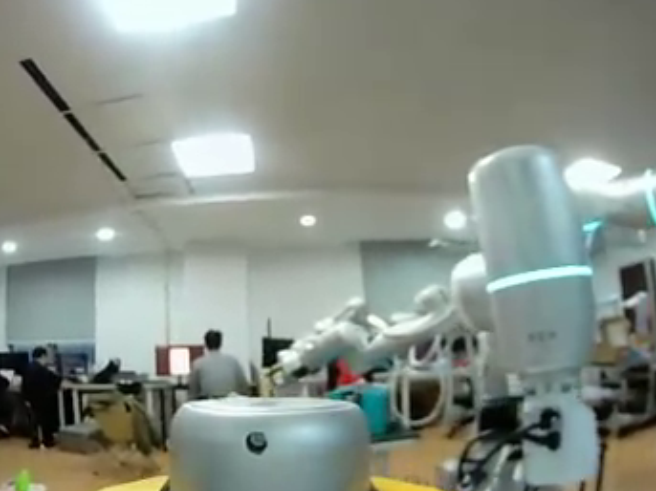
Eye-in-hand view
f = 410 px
Who's closer to the camera, the spot at pixel column 23, row 228 or the spot at pixel column 400, row 117?
Answer: the spot at pixel column 400, row 117
Of the two, the spot at pixel column 125, row 381 and the spot at pixel column 142, row 469, which one is farther back?
Answer: the spot at pixel column 125, row 381
Using depth, how far is the spot at pixel column 125, row 381 from the spot at pixel column 23, row 228?
Answer: approx. 2.1 m
Tell me the distance from the viewpoint to the spot at pixel column 521, row 140.
Answer: approx. 3.1 m
I want to know how far the spot at pixel column 21, row 373 is from the camera.
Answer: approx. 3.7 m
Measure the straight-line distance from the spot at pixel column 295, row 186 to the spot at pixel column 142, row 469.
Answer: approx. 3.0 m
Where along the depth axis is the spot at pixel column 295, row 186, counting from the camera?
Answer: approx. 3.8 m
